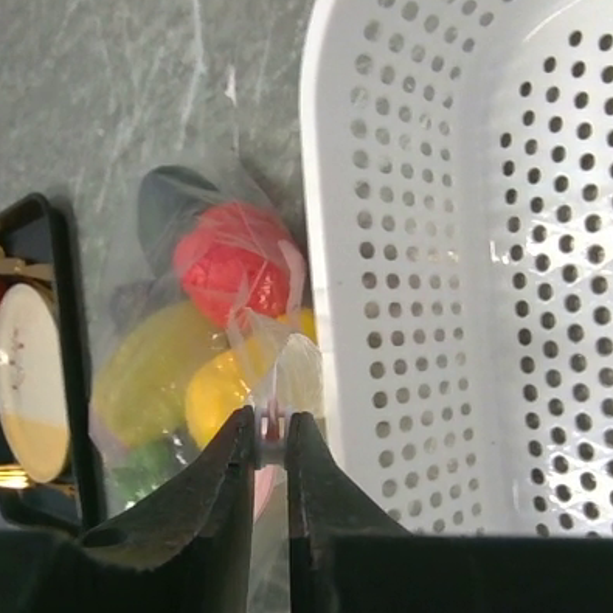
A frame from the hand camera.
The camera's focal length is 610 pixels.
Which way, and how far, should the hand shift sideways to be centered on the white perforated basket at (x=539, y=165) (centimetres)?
Right 10.4cm
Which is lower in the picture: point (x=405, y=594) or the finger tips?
Point (x=405, y=594)
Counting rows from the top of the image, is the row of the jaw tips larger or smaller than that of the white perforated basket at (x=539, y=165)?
Larger
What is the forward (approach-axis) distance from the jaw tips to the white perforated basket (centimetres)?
Roughly 13.6cm
